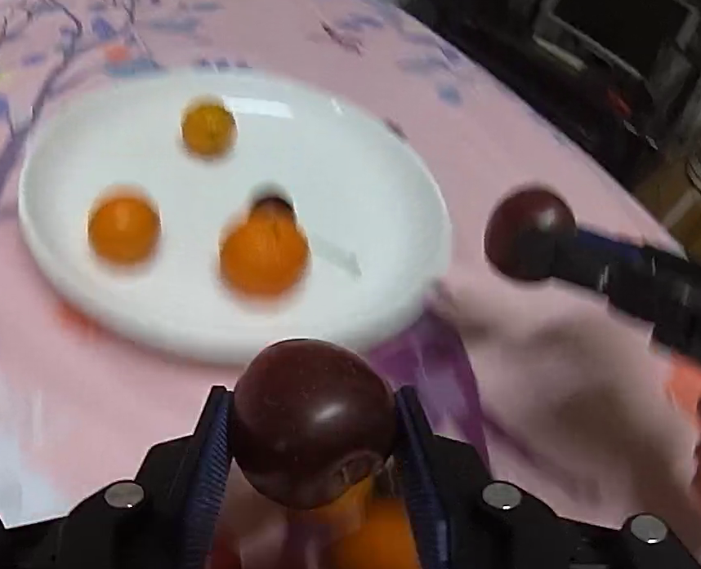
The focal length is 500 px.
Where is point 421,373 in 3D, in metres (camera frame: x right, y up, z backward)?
(0.038, -0.047, -0.261)

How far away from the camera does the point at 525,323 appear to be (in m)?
0.31

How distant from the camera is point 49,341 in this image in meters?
0.20

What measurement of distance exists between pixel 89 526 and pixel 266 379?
0.165 ft

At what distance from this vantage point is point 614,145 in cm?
96.8

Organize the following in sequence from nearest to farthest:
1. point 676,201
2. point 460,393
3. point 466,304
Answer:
point 460,393 → point 466,304 → point 676,201

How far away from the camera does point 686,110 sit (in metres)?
1.09

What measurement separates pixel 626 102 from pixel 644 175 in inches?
12.76

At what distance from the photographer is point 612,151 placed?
98.2 centimetres

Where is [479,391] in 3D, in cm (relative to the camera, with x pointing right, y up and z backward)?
(7.0, -5.8, -26.3)

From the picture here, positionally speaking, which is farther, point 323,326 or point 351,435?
point 323,326

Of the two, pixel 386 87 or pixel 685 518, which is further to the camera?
pixel 386 87

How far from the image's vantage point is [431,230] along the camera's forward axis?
30.3cm

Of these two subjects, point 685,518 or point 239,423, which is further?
point 685,518

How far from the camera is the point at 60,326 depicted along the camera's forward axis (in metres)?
0.21

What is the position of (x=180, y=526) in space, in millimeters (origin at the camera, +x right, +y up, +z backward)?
(-26, -38, -70)

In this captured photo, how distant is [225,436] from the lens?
0.344 ft

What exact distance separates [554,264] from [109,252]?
202mm

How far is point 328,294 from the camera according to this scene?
273mm

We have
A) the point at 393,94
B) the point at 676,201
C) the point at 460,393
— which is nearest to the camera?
the point at 460,393

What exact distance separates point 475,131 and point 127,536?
456 mm

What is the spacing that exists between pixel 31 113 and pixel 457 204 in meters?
0.34

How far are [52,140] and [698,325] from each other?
330mm
